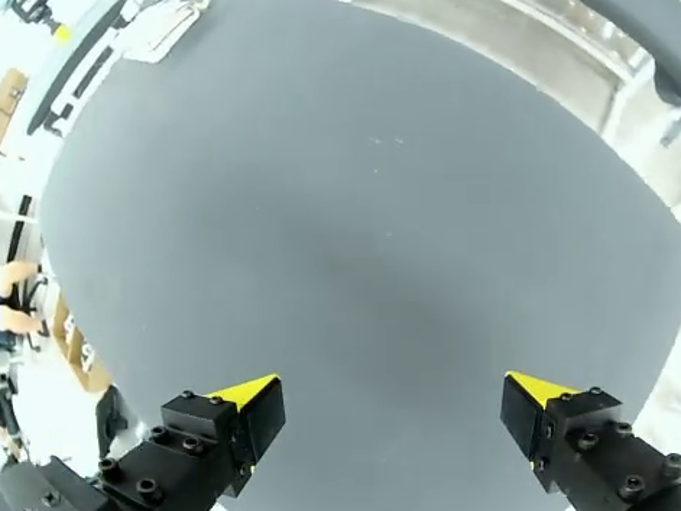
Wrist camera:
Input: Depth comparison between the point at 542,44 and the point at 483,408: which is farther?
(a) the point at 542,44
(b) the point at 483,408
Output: (a)
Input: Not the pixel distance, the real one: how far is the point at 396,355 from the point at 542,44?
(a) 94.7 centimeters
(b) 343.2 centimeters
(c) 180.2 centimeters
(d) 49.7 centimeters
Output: (c)
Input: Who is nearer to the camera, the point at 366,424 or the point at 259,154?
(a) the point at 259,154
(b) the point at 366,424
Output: (b)
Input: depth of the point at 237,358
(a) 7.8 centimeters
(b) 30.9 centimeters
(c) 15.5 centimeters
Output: (b)
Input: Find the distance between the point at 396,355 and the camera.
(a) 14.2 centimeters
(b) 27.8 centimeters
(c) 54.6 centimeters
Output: (b)
